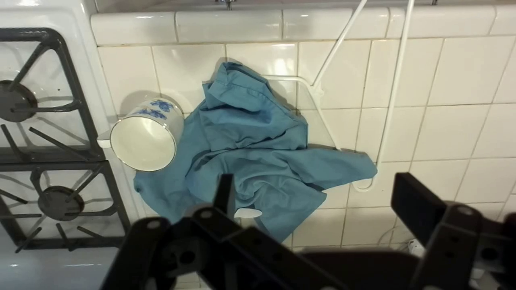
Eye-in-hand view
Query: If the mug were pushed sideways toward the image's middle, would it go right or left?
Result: right
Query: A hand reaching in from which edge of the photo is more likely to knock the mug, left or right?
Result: left
